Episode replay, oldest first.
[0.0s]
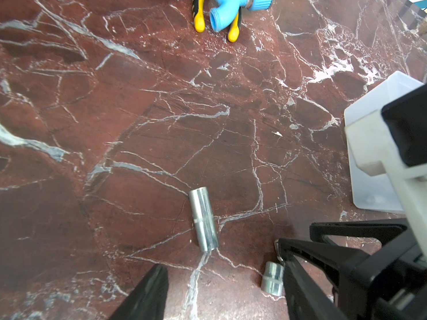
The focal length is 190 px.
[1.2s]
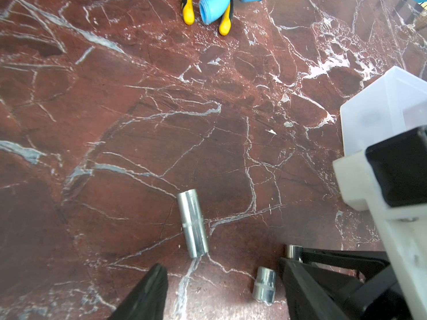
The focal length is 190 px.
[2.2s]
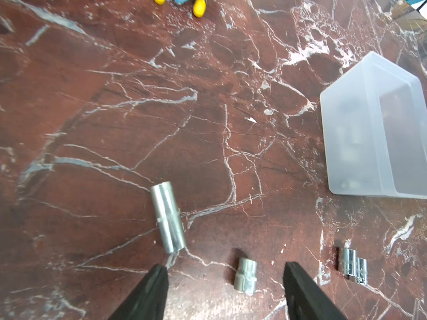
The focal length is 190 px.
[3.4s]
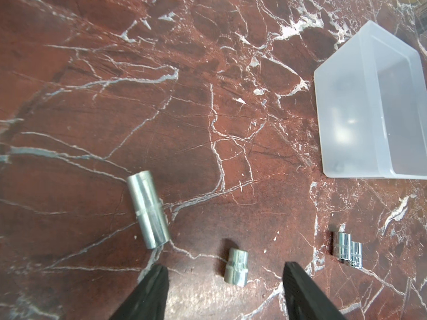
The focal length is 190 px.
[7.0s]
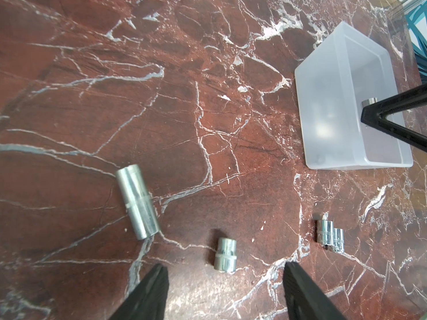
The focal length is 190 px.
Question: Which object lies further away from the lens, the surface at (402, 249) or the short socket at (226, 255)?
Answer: the surface at (402, 249)

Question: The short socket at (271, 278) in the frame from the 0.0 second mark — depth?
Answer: ~6.5 in

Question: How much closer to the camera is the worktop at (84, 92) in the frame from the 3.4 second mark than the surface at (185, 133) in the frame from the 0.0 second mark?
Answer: 1.8 in

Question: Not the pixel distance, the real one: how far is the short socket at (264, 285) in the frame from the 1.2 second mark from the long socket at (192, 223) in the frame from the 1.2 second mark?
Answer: ~3.1 in

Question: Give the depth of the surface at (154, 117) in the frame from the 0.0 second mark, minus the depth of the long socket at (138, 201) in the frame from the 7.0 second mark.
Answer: 1.8 in

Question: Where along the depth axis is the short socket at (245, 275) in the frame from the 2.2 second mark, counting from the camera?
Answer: ~6.2 in

